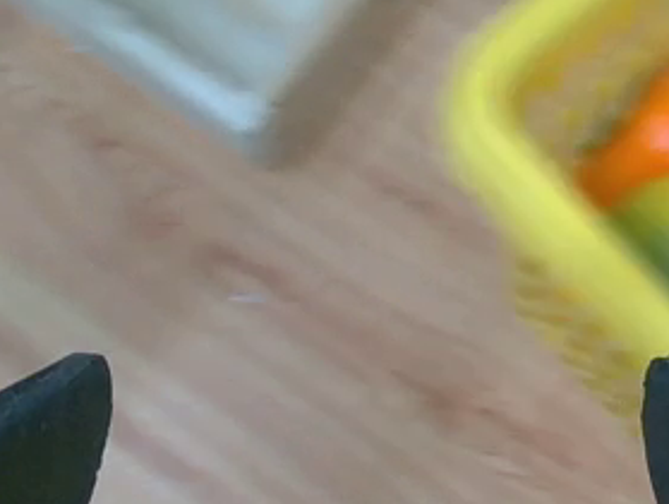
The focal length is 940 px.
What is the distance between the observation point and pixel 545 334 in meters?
0.444

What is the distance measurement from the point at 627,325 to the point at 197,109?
11.17 inches

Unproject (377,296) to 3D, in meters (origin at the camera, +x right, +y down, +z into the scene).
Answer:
(0.022, 0.022, 0.468)

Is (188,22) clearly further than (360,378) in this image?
Yes

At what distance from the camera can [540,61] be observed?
244 millimetres

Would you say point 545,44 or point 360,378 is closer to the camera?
point 545,44

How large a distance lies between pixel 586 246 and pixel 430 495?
0.827 feet

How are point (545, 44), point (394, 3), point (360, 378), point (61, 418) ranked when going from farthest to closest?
point (394, 3)
point (360, 378)
point (545, 44)
point (61, 418)

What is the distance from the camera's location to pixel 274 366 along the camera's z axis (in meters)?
0.462

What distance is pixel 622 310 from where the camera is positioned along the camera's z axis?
0.720 feet

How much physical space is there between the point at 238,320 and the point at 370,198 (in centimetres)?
9.1

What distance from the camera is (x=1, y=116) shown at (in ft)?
1.650

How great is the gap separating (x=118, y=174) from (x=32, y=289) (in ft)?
0.236

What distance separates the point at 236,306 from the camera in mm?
471

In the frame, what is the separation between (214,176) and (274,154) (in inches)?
1.34

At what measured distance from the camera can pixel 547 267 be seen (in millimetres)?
230

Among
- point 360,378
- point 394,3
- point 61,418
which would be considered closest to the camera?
point 61,418

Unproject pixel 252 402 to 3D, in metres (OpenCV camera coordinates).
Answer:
(-0.039, 0.073, 0.459)

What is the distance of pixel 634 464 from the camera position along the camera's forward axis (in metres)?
0.440

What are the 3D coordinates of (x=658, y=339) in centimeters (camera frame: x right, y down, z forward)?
(7.7, 2.1, 21.7)

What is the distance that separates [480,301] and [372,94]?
0.123 meters

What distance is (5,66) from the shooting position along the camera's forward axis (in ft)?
1.673

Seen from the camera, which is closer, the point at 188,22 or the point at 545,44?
the point at 545,44
